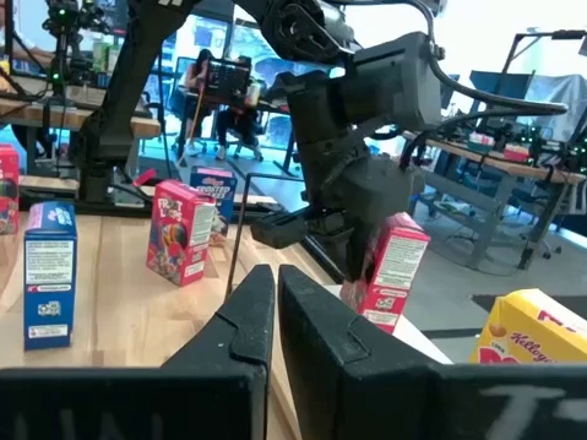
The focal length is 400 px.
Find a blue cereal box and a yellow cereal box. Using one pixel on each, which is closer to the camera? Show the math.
Blue cereal box: pixel (49, 234), depth ≈ 33.7 cm
Yellow cereal box: pixel (534, 332), depth ≈ 25.4 cm
Comparison: 25.4 < 33.7
Answer: yellow cereal box
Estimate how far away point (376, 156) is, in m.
0.369
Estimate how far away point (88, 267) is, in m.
0.529
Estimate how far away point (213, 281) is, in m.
0.557
